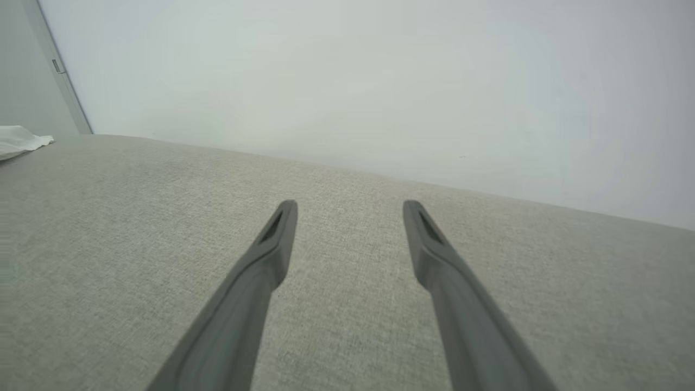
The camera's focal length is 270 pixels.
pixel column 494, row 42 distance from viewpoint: 0.383 metres.
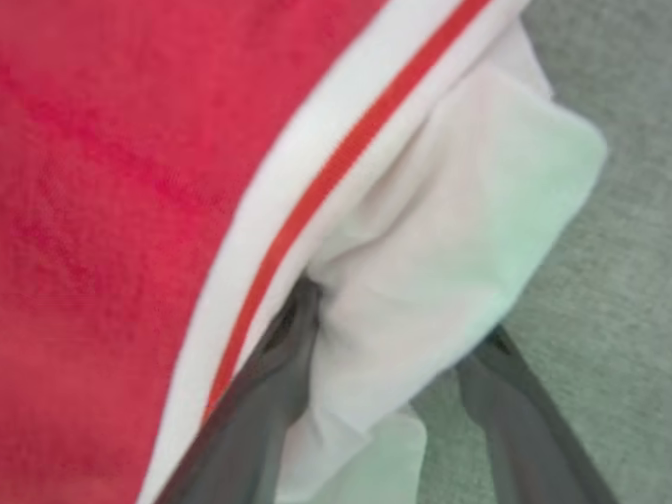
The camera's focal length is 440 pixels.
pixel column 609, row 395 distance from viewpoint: 0.094 metres.
